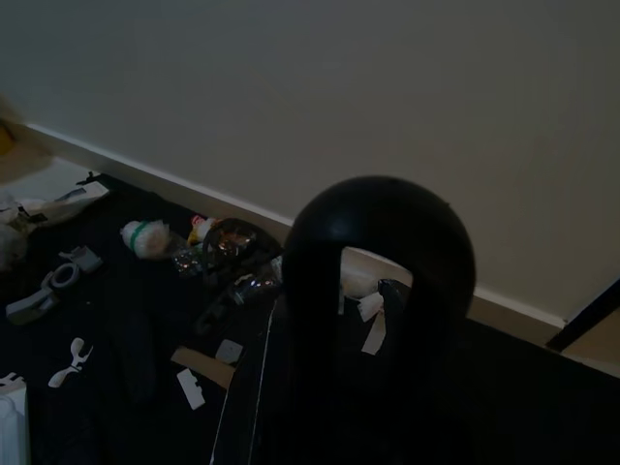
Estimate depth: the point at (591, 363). Maybe 0.634 metres.
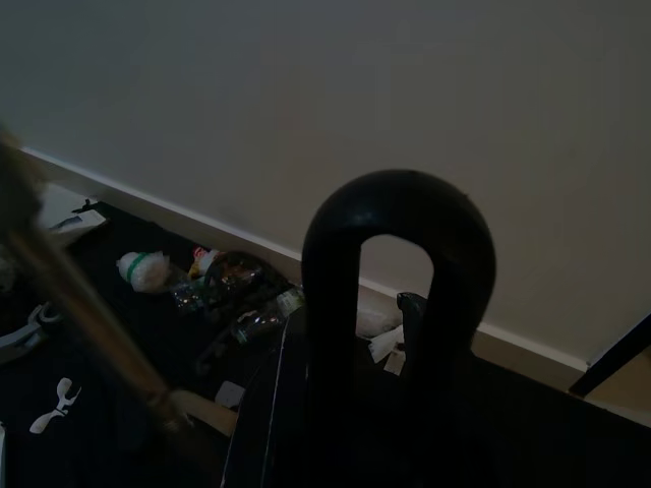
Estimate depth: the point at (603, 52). Maybe 0.349 metres.
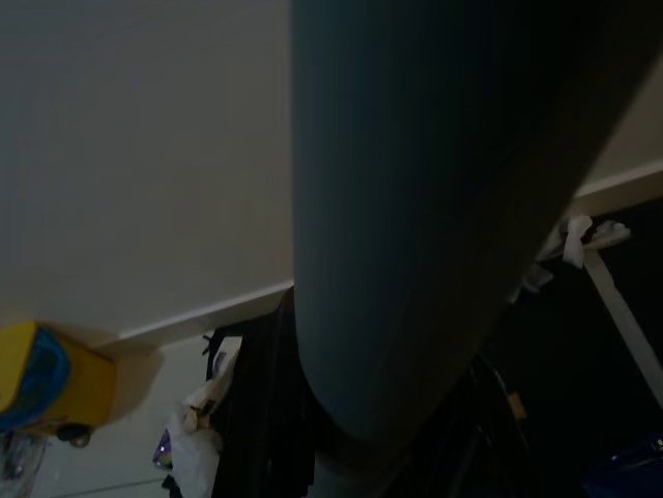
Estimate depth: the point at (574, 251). Maybe 0.668 metres.
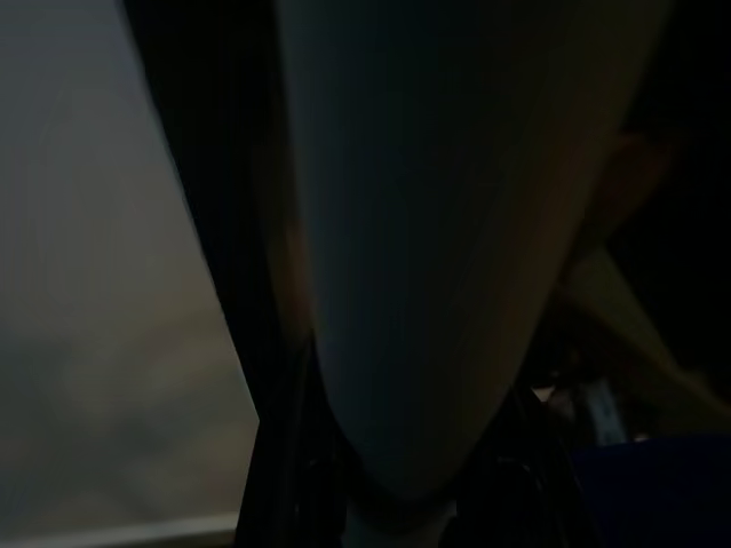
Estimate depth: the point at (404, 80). Maybe 0.044 metres.
